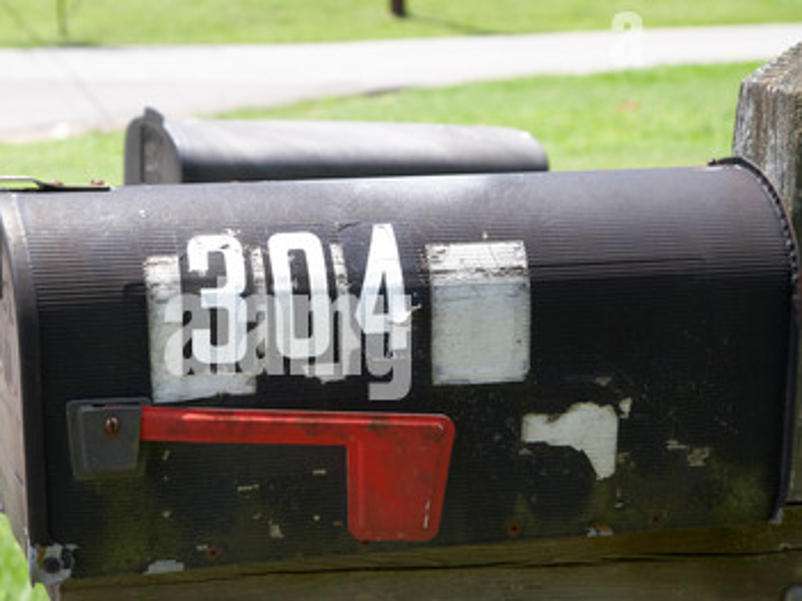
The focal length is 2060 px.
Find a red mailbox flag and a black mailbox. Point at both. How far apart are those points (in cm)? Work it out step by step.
Red mailbox flag: at (371, 458), depth ≈ 132.0 cm
Black mailbox: at (316, 151), depth ≈ 191.0 cm
Offset in the image plane ≈ 25.9 cm
Depth offset = 191.0 - 132.0 = 59.0 cm
Straight-line distance = √(offset in the image plane² + depth offset²) = √(25.9² + 59.0²) = 64.4 cm
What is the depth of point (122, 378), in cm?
128.5
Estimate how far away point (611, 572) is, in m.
1.447
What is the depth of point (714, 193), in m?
1.366
